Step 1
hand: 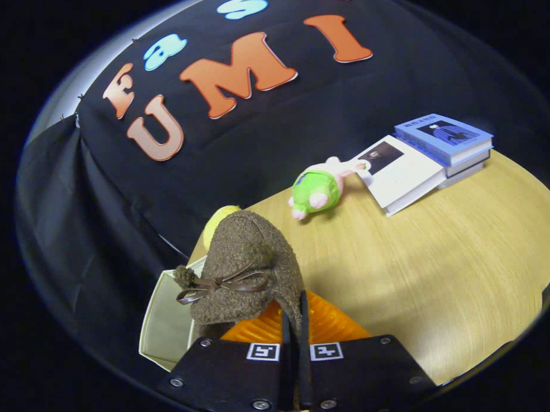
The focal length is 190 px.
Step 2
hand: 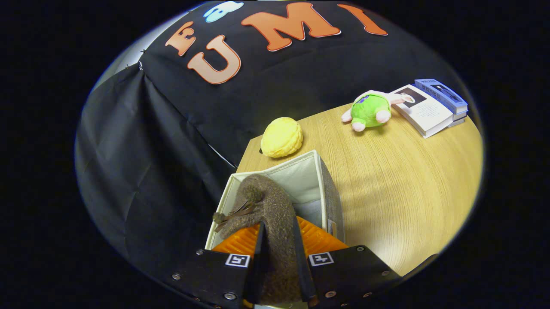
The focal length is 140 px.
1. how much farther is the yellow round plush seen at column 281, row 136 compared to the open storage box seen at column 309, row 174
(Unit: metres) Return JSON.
{"result_m": 0.218}
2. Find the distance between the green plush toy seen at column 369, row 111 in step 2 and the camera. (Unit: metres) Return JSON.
{"result_m": 0.311}
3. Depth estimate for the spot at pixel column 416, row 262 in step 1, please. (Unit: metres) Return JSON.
{"result_m": 0.240}
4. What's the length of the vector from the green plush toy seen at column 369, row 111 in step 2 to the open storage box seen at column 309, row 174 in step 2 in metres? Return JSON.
{"result_m": 0.283}
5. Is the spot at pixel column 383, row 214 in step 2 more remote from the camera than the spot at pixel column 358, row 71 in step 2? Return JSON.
{"result": false}
